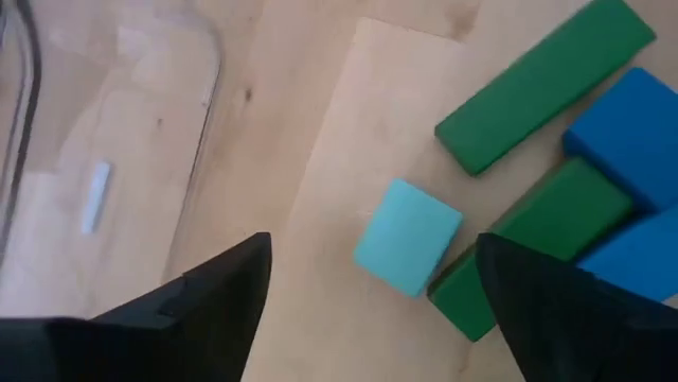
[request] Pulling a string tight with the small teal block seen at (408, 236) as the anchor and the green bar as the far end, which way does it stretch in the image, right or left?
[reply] right
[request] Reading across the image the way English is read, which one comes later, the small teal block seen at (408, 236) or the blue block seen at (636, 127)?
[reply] the blue block
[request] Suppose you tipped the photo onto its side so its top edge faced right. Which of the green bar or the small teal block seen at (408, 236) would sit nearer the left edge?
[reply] the small teal block
